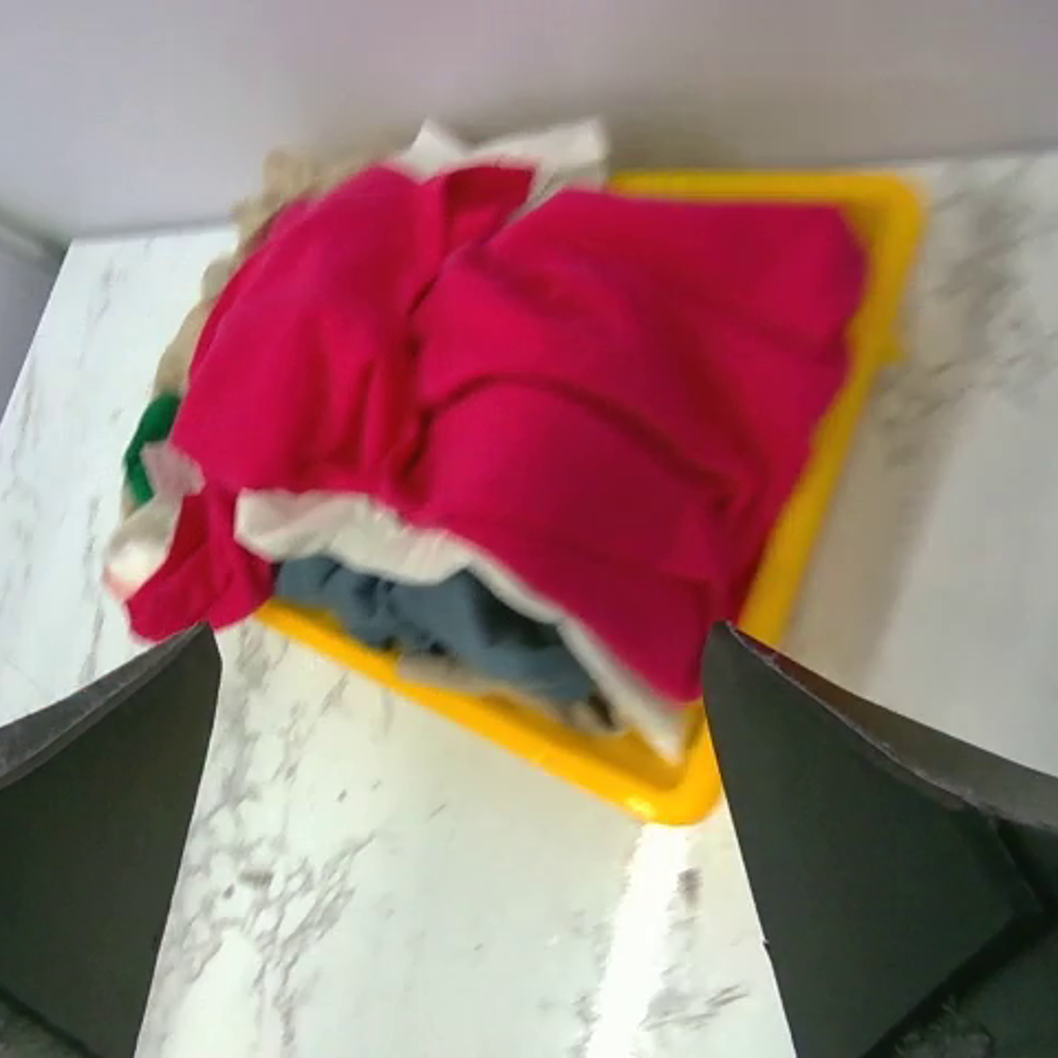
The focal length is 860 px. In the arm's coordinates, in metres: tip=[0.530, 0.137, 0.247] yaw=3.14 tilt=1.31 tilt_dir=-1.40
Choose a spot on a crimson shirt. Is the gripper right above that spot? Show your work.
Crimson shirt: at (607, 373)
Going straight down, the gripper lands at: (779, 777)
Offset right in the picture ≈ -0.005 m
Offset up in the picture ≈ 0.110 m
Picture right, in the arm's axes = (cos(yaw), sin(yaw)) = (cos(3.14), sin(3.14)) = (-1.000, 0.002)
Picture up, in the arm's axes = (-sin(yaw), cos(yaw)) = (-0.002, -1.000)
Move = offset right · picture right + offset up · picture up = -0.005 · (-1.000, 0.002) + 0.110 · (-0.002, -1.000) = (0.005, -0.110) m
New position = tip + move = (0.530, 0.137) + (0.005, -0.110) = (0.535, 0.027) m
Distance to move = √(0.005² + (-0.110)²) = 0.110 m
Lined up (within 0.02 m)? 0.110 ≥ 0.02, so no
